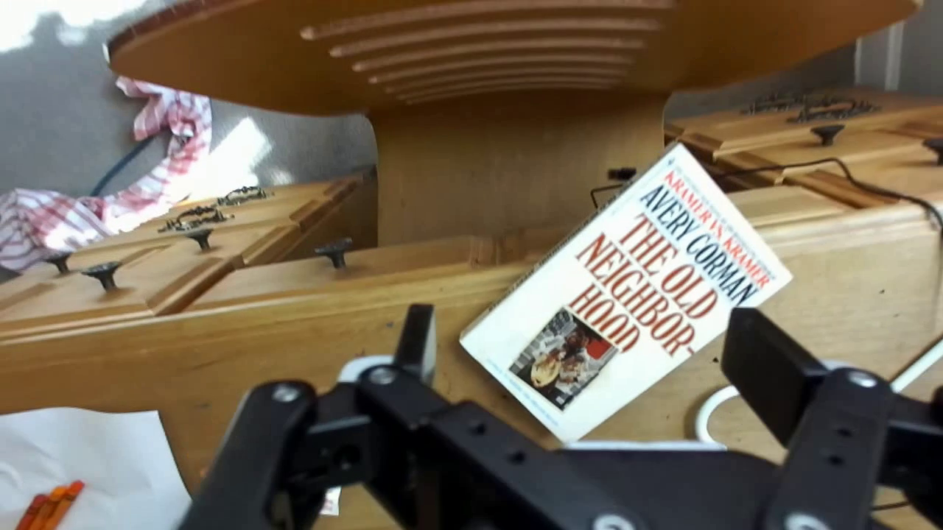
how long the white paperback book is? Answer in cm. About 17.9cm, I think.
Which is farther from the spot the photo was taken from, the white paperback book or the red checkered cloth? The red checkered cloth, I'd say.
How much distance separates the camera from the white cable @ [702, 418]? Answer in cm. 36.8cm, roughly.
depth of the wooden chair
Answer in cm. I'd estimate 65.4cm.
